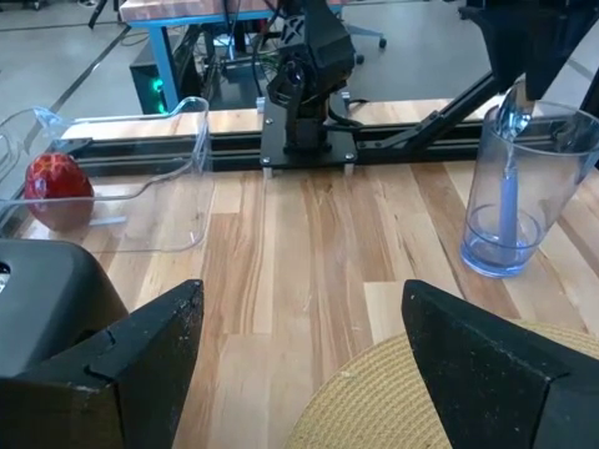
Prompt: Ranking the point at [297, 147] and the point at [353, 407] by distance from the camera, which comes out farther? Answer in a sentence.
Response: The point at [297, 147] is farther.

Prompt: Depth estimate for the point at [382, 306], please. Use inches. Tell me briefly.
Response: Close to 15.1 inches.

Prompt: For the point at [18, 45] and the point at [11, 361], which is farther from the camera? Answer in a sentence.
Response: The point at [18, 45] lies farther out.

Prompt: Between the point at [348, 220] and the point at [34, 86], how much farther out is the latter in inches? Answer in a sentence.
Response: That's about 105.2 inches.

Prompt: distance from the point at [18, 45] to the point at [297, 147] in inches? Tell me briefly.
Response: About 191.1 inches, straight-line.

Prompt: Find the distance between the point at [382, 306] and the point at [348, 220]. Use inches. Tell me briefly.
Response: Around 4.9 inches.

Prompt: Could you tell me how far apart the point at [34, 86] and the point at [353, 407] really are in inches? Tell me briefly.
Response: roughly 150.2 inches

